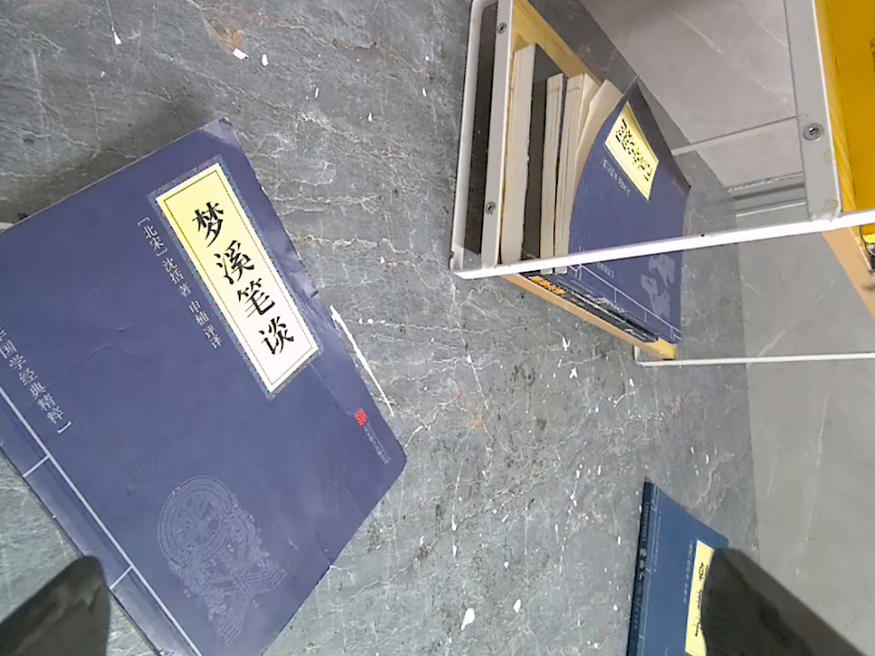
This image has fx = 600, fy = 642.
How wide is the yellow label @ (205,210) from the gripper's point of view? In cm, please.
3.0
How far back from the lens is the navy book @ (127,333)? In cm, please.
22.9
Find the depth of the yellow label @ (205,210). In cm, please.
25.4
